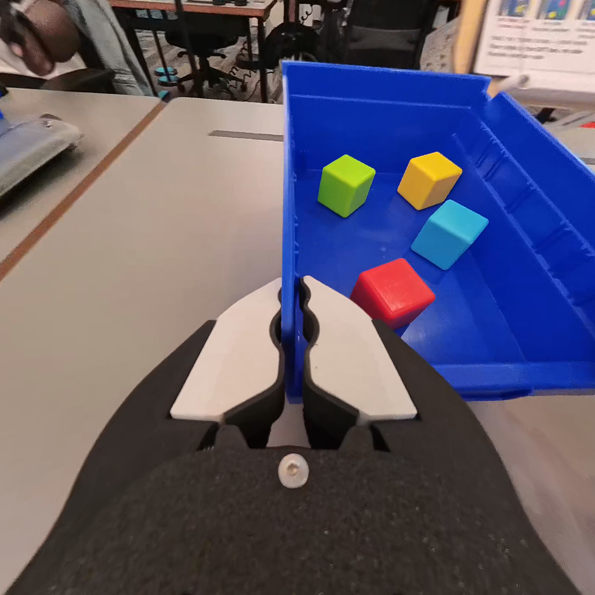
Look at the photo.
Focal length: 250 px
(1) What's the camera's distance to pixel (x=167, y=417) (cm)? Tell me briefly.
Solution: Somewhere near 6.2 cm.
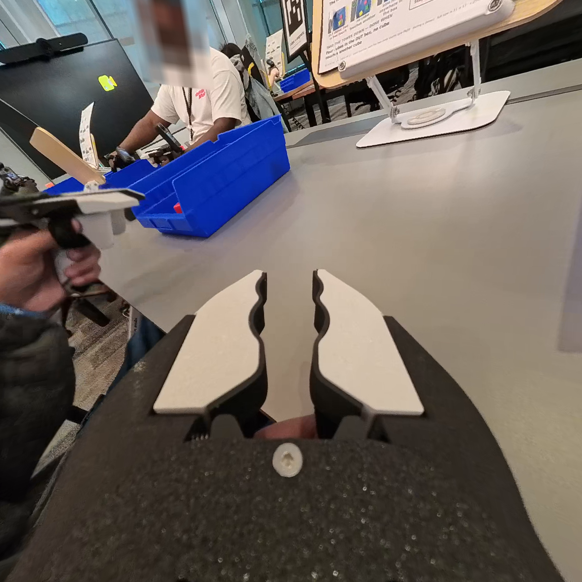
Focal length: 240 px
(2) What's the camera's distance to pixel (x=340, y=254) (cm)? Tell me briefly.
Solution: Somewhere near 26.5 cm.
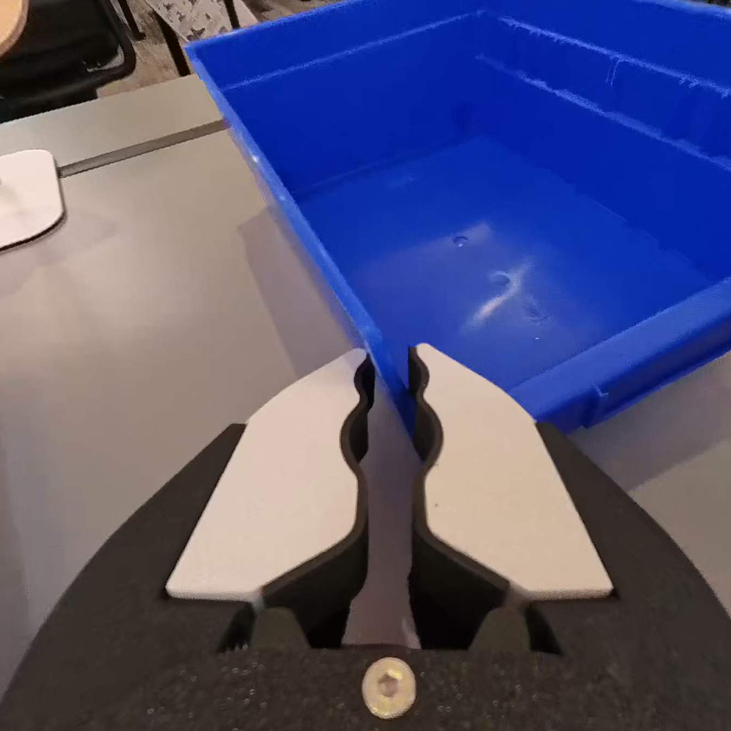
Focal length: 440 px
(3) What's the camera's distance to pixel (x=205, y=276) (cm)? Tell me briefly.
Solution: Somewhere near 30.0 cm.
